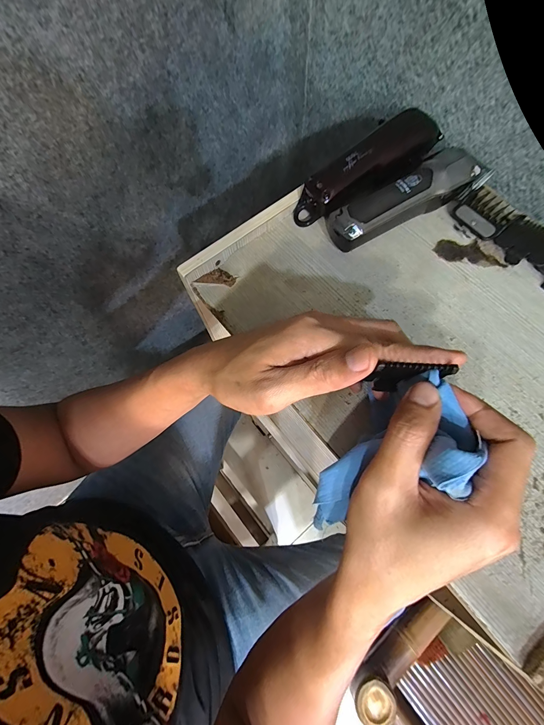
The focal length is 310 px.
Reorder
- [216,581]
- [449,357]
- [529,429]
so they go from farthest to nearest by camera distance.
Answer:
1. [216,581]
2. [529,429]
3. [449,357]

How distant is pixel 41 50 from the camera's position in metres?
0.289

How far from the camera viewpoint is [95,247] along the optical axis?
0.473 meters

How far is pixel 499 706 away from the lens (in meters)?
0.636

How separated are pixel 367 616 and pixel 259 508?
93.9 cm

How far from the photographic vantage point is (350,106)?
1.389 ft

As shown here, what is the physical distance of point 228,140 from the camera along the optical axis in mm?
499

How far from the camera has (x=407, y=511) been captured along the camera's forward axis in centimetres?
16.9

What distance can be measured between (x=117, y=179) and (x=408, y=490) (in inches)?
19.41

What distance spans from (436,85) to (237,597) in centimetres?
69.6

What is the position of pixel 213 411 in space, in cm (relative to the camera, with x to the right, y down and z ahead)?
(-11.7, 9.8, 62.5)

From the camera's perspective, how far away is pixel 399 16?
0.319 m

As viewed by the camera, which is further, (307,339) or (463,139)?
(463,139)

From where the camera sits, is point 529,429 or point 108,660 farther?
point 108,660

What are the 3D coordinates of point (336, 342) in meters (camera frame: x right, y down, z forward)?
(0.039, -0.012, 0.190)

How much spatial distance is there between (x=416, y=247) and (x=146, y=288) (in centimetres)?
48.6

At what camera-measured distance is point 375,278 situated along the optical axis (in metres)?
0.298

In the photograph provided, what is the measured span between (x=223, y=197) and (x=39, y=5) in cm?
32.2

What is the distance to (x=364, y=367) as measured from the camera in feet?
0.560

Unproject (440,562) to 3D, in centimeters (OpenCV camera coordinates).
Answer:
(8.5, 10.2, 15.9)

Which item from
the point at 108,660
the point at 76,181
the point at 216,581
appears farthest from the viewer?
the point at 216,581

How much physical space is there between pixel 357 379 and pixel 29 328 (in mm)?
539

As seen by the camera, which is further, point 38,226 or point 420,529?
point 38,226
